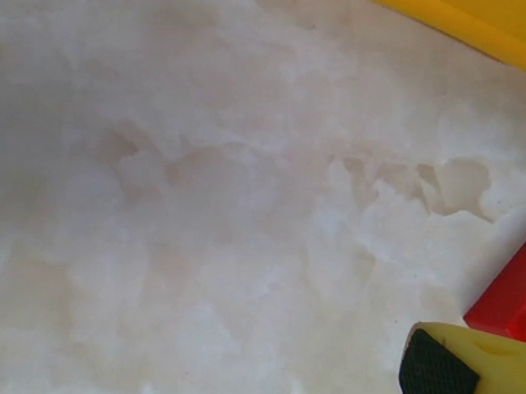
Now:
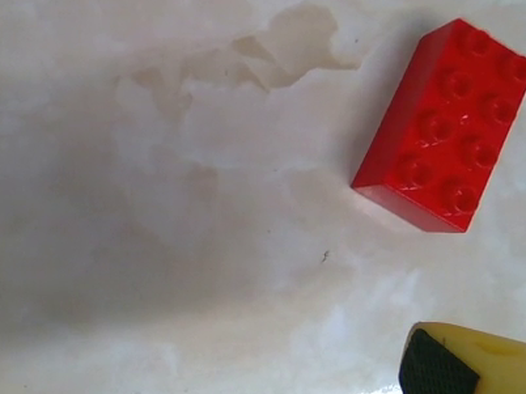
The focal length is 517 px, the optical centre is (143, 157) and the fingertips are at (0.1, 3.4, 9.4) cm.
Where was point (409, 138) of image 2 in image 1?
out of view
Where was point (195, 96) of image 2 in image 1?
[381, 194]
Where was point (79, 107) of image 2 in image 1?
[299, 167]
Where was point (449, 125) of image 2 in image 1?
out of view
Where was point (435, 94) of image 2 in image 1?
out of view
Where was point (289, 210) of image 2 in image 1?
[415, 311]
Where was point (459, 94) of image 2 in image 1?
out of view
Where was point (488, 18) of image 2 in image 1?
out of view
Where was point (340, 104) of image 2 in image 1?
[475, 245]
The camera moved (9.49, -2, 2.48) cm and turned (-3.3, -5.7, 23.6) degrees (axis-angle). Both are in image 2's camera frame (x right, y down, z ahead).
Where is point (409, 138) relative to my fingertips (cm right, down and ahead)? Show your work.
Match in image 1: out of view, so can't triangulate
Estimated depth ≈ 15.9 cm
Right of the camera = (x - centre x) * depth / focal length = (409 - 143) * 15.9 / 517 = 8.2 cm
Down from the camera = (y - centre y) * depth / focal length = (138 - 157) * 15.9 / 517 = -0.6 cm
Offset = (right, down, depth) - fingertips = (8.2, -0.6, 15.9) - (0.1, 3.4, 9.4) = (8.1, -4.0, 6.5) cm
Would the fingertips close on that exact spot? no
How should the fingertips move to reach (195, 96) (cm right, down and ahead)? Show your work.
Match in image 1: (381, 194)
Lens distortion: small
Corrected for the turn = (381, 194) rotated by (3.3, 5.7, -23.6) degrees = (434, 51)
Shift in x = 434 - 195 = 239 px
Pixels from centre = 434 - 143 = 291 px
Depth = (focal length * move right - pixels from centre * move ahead) / shift = (517 * 9.49 - 291 * 2.48) / 239 = (4906.33 - 721.68) / 239 = 4184.65 / 239 = 17.5 cm
Right of the camera = (x - centre x) * depth / focal length = (195 - 143) * 17.5 / 517 = 1.8 cm
Down from the camera = (y - centre y) * depth / focal length = (96 - 157) * 17.5 / 517 = -2.1 cm
Offset = (right, down, depth) - fingertips = (1.8, -2.1, 17.5) - (0.1, 3.4, 9.4) = (1.7, -5.5, 8.1) cm
Would the fingertips close on that exact spot? no
